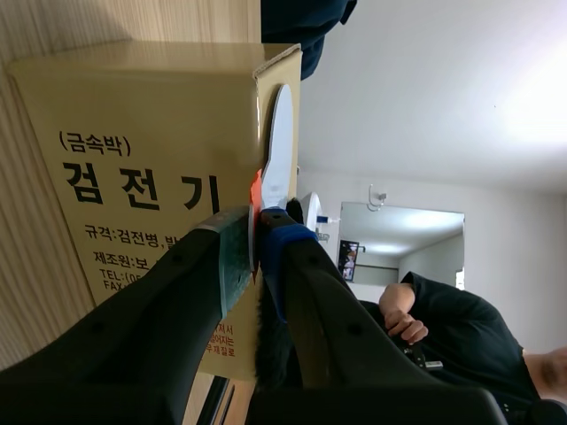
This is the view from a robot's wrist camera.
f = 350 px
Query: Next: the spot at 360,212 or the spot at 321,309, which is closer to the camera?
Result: spot at 321,309
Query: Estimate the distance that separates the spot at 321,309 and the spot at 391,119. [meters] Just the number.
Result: 1.86
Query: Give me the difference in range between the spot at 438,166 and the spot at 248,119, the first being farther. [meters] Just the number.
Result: 2.06
